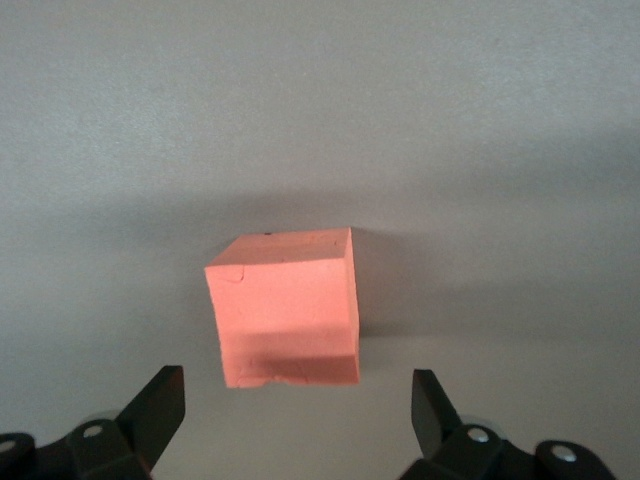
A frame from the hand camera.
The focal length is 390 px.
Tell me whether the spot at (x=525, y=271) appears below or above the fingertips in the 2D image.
above
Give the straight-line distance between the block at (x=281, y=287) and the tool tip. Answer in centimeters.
about 4.5 cm
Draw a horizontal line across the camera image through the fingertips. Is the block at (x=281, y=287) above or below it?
above
